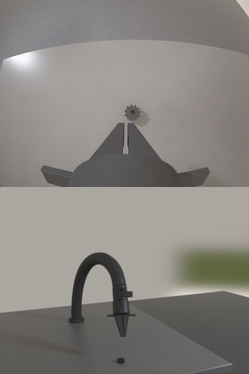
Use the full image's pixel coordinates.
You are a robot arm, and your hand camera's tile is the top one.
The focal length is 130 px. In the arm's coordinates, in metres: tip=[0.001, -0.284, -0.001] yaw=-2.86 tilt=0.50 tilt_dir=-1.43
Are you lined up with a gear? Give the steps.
Gear: pixel (132, 109)
Where the gripper would land: (122, 126)
Error right in the image ≈ 0.018 m
Error up in the image ≈ 0.033 m
Image right, in the arm's axes = (cos(yaw), sin(yaw)) = (cos(-2.86), sin(-2.86)) = (-0.961, -0.278)
Image up, in the arm's axes = (-sin(yaw), cos(yaw)) = (0.278, -0.961)
Move = error right * image right + error up * image up = 0.018 * (-0.961, -0.278) + 0.033 * (0.278, -0.961) = (-0.008, -0.037) m
Goal = tip + move = (0.001, -0.284) + (-0.008, -0.037) = (-0.007, -0.321) m
Distance to move = sqrt((-0.008)^2 + (-0.037)^2) = 0.038 m
Lined up (within 0.02 m)? 0.038 >= 0.02, so no
